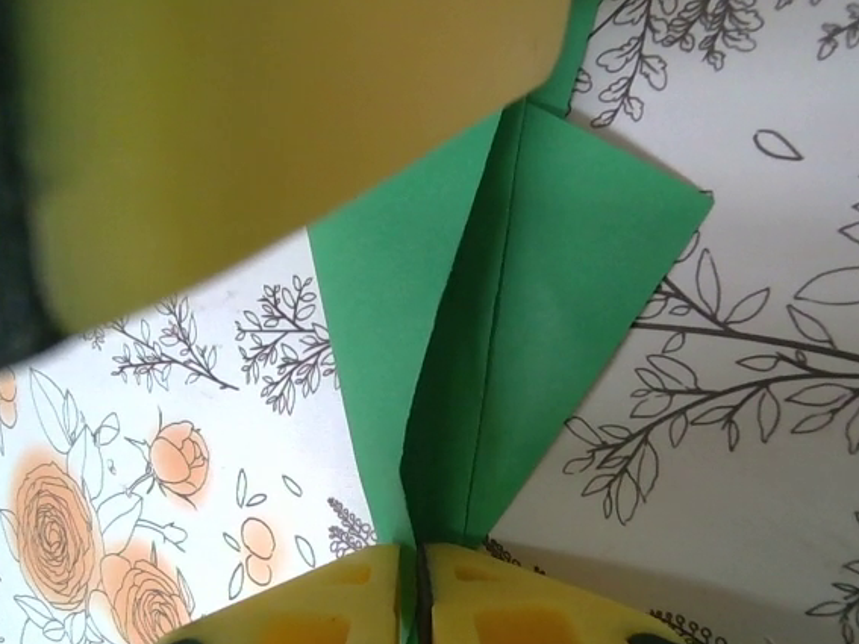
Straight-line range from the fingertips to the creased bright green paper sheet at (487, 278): 2 in.
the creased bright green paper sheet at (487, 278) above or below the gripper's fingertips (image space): Above.
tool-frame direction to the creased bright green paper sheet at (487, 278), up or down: Up.
